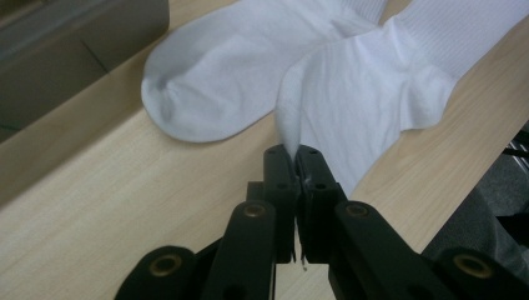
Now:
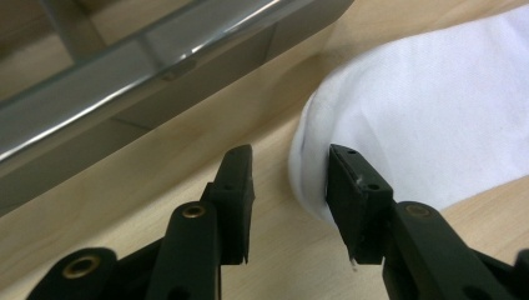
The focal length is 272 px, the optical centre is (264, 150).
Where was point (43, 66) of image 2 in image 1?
out of view
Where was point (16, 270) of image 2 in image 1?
out of view
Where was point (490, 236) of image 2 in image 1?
hidden
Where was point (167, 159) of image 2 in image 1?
[39, 152]
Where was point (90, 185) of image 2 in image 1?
out of view
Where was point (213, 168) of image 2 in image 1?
[81, 153]
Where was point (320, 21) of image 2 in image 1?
[142, 36]
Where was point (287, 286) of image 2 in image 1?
[154, 233]
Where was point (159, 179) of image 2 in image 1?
[33, 168]
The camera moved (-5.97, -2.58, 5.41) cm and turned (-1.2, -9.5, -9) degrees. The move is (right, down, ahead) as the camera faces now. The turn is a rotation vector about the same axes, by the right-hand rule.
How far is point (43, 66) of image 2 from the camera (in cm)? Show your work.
Same point in image 1: out of view, so can't triangulate
Depth ≈ 12.3 cm
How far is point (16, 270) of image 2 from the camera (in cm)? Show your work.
Same point in image 1: out of view, so can't triangulate
Depth ≈ 11.9 cm
